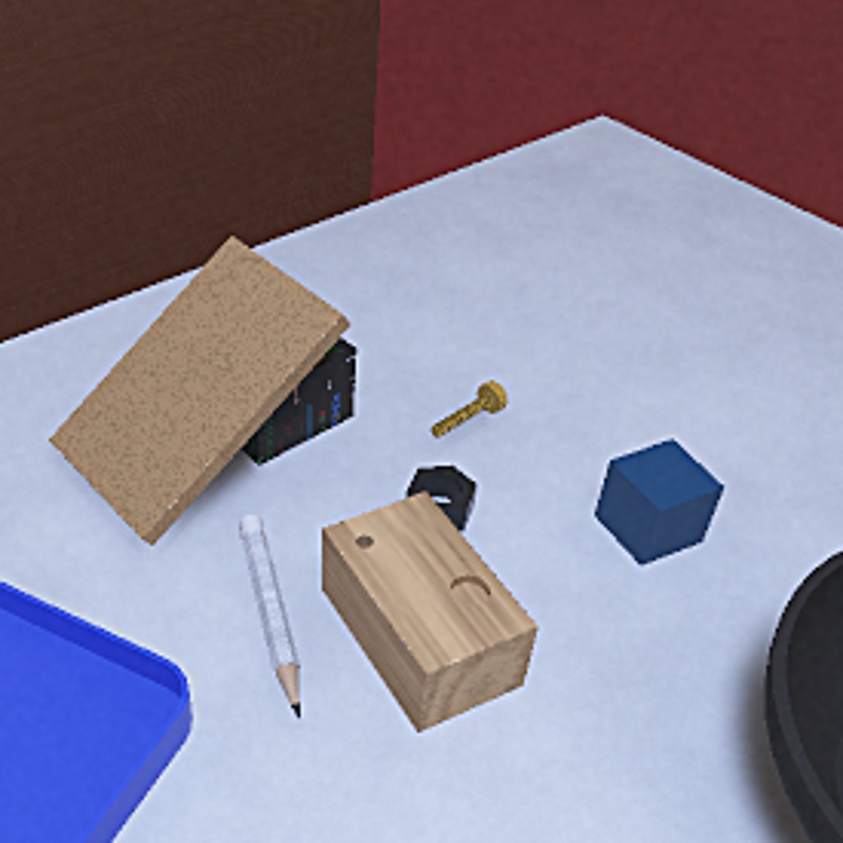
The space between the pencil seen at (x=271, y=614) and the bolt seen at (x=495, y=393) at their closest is 91 millimeters.
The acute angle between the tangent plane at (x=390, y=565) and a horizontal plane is 0°.
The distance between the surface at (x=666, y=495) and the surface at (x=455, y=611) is 105 millimeters.
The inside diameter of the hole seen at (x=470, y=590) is 14 millimeters.
